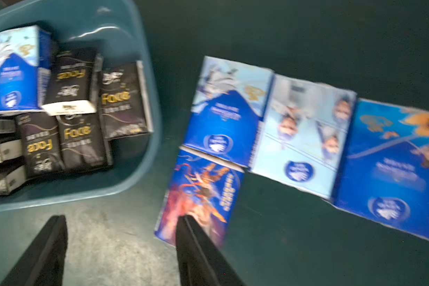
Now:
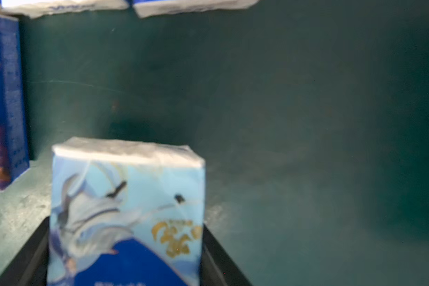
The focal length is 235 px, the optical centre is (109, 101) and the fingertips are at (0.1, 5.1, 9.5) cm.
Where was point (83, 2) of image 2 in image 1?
[302, 190]
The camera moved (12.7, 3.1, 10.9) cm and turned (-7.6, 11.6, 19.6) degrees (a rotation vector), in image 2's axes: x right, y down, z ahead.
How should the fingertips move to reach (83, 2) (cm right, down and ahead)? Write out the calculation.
Same point in image 1: (302, 190)
Lens distortion: small
With the camera's turn undone = (302, 190) rotated by (7.6, -11.6, -19.6) degrees = (241, 96)
Shift in x = 241 − 83 = 158 px
Pixels from centre = 241 − 109 = 132 px
Depth = (focal length × move right − pixels from centre × move ahead) ÷ shift = (235 × 12.7 − 132 × 10.9) ÷ 158 = (2984.5 − 1438.8) ÷ 158 = 1545.7 ÷ 158 = 9.8 cm
Right of the camera ≈ -1.1 cm
Down from the camera ≈ -3.8 cm
From the fingertips = (right, down, depth) − fingertips = (-1.1, -3.8, 9.8) − (0.1, 5.1, 9.5) = (-1.2, -8.9, 0.3) cm
Would closing now pinch that exact spot? no
